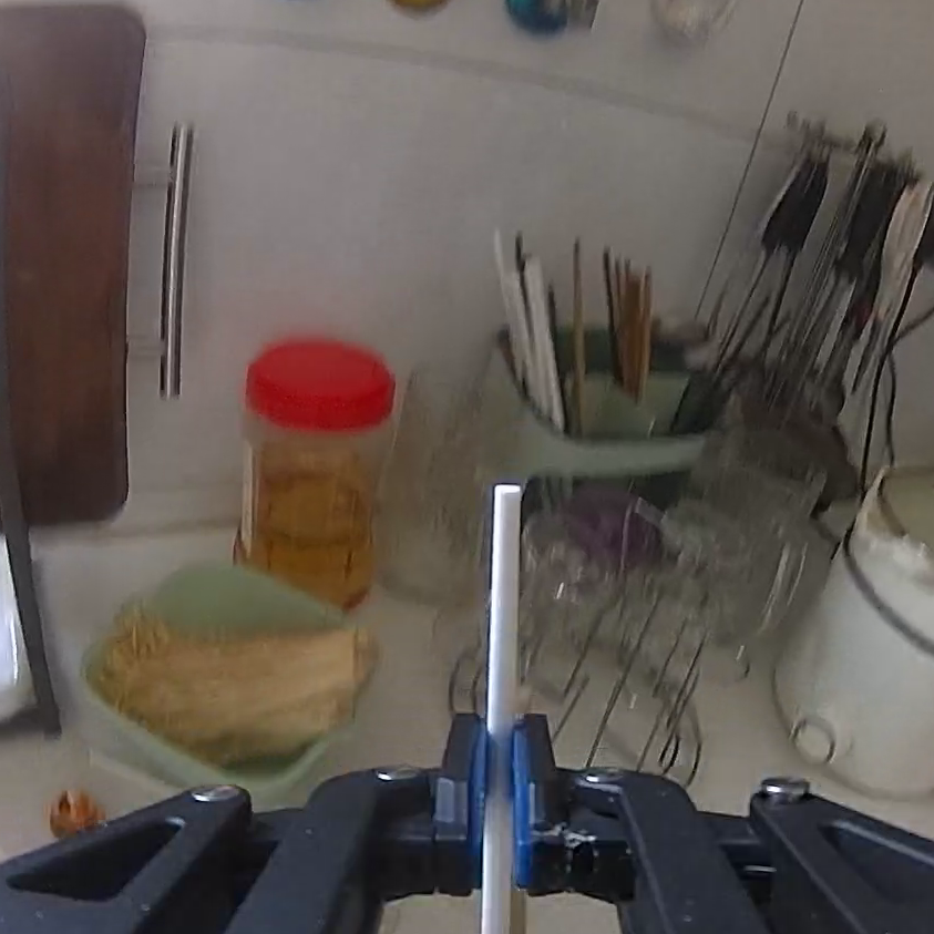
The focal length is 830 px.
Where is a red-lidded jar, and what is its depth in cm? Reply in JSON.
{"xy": [314, 397], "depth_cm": 45.7}
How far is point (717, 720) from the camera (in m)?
0.562
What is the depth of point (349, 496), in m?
0.507
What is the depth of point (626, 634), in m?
0.537
